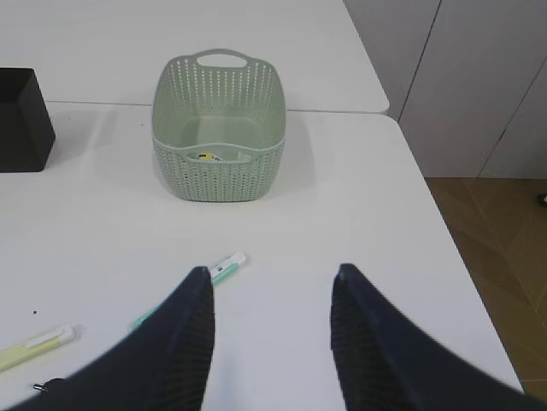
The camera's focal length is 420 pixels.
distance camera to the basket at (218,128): 0.614 m
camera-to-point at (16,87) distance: 0.502 m
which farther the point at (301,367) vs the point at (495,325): The point at (495,325)
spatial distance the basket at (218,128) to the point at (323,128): 0.158 m
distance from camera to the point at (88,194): 0.500 m
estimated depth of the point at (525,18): 1.207 m
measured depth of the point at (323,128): 0.635 m
